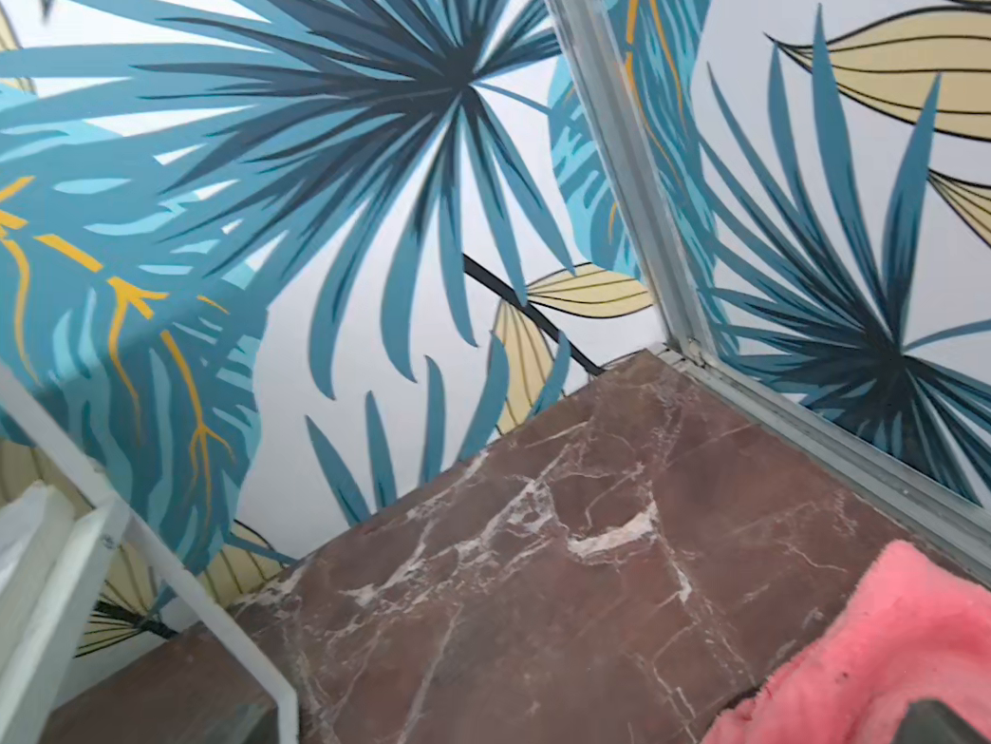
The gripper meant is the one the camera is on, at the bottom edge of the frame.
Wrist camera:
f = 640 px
the fluffy pink cloth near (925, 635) offset from gripper (L/R) (millimeters): right 128
